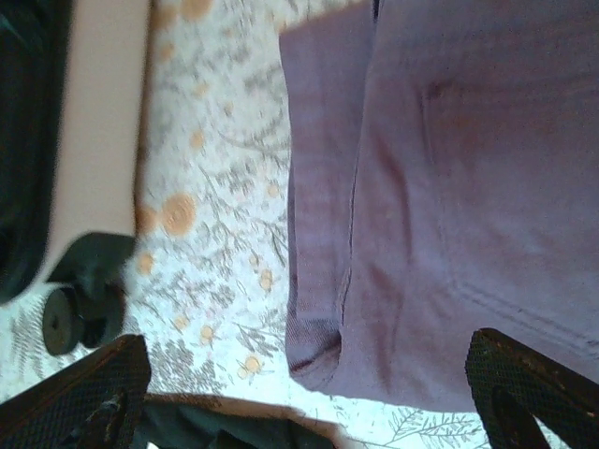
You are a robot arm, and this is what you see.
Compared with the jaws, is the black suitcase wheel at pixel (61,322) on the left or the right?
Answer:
I'd say left.
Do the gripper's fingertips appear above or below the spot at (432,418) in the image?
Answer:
In the image, the gripper's fingertips are above the spot at (432,418).
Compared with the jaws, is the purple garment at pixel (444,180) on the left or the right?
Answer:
I'd say right.
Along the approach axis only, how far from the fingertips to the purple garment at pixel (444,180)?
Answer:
4.6 in or so.
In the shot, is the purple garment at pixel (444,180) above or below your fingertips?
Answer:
The purple garment at pixel (444,180) appears above the fingertips in the shot.
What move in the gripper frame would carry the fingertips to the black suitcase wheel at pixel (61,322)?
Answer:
Move the gripper 7.8 in to the left, 5.1 in down and 6.2 in forward.
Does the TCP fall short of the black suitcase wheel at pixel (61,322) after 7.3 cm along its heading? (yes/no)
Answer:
yes
